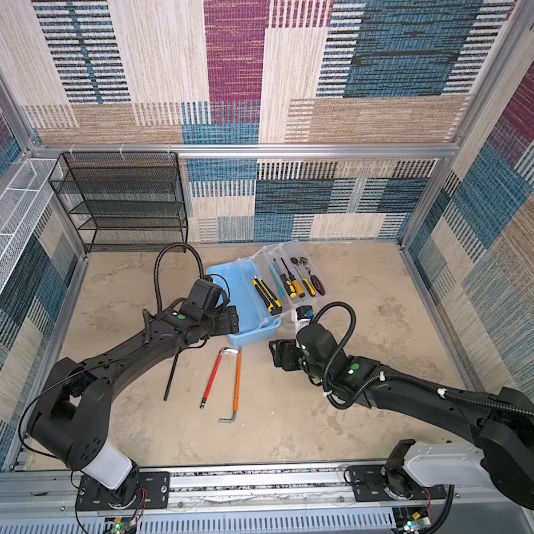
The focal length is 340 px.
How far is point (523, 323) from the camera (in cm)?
77.2
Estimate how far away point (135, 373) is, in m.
0.535
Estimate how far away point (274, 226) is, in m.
1.235
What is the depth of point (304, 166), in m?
1.041
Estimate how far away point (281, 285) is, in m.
0.956
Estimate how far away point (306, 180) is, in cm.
108.0
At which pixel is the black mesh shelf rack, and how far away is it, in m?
(117, 202), 1.125 m
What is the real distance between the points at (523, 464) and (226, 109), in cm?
90.7
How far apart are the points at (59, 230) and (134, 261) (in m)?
0.262
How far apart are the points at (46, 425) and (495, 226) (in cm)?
104.2
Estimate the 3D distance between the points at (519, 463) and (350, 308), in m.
0.345
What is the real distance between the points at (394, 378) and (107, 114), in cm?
91.3
